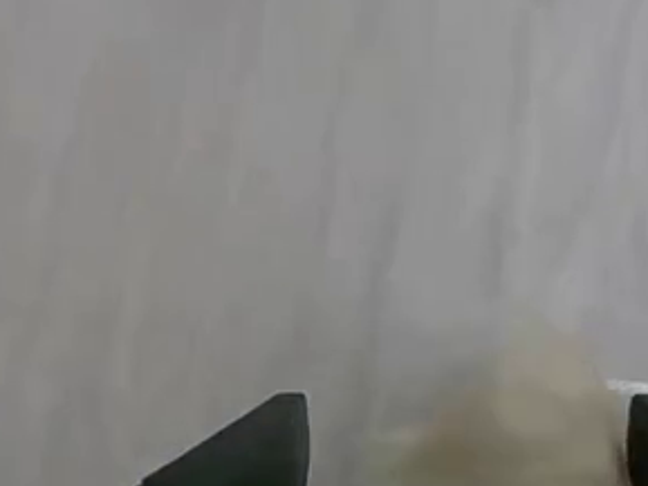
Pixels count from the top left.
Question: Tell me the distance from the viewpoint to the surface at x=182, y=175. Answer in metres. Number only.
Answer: 0.143

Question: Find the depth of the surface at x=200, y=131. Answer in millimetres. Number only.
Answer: 144

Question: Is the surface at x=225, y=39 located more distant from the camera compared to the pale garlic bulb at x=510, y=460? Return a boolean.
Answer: True

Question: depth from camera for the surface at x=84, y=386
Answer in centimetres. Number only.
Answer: 13.6

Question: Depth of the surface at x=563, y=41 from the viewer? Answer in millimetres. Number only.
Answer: 134

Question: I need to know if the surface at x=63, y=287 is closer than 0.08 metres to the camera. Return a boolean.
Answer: False

